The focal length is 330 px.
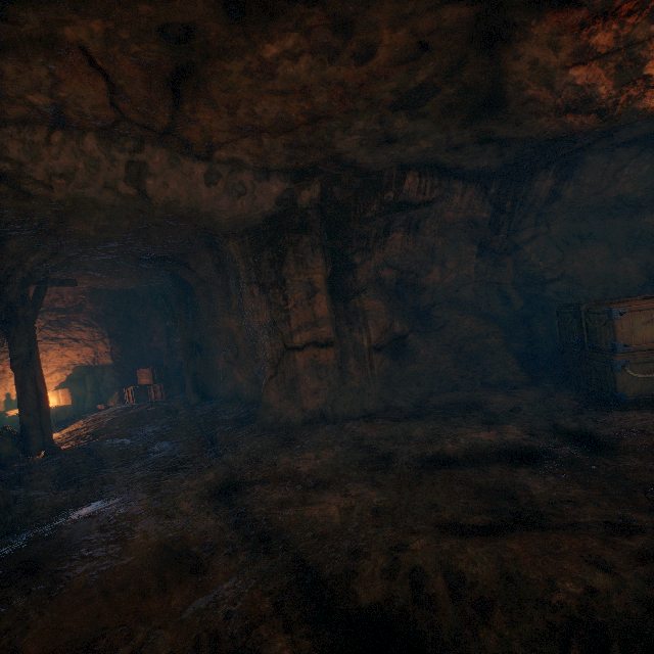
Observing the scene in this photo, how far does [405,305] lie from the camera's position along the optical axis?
9.62 metres

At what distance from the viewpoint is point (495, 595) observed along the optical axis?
225 cm

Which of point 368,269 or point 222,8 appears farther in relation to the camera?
point 368,269

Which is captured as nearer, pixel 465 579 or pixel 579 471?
pixel 465 579

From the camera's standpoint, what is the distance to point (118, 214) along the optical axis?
5758mm

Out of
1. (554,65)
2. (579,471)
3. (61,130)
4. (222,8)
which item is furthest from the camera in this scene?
(61,130)

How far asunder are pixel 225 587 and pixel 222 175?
19.5 feet

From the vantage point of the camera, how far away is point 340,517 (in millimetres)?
3479

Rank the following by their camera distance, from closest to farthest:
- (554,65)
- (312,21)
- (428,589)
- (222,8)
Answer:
(428,589) < (222,8) < (312,21) < (554,65)

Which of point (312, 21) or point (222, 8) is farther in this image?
point (312, 21)

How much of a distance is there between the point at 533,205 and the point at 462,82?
18.2 ft

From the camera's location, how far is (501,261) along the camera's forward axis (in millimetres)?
9344

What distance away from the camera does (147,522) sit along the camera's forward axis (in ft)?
12.3

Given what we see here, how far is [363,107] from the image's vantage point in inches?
192

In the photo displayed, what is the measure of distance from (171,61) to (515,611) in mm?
5893

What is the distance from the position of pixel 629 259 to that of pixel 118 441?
13460 mm

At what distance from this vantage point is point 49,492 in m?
5.46

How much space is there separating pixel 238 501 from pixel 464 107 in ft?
21.6

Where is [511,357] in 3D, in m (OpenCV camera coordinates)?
(4.50, 0.74, 7.98)

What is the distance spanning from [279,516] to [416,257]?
7190 mm

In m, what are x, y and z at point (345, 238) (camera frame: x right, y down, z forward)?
(0.45, -2.12, 7.86)

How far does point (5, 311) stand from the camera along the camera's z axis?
24.3ft

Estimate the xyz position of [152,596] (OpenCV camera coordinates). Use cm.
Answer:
(-144, 222, 270)
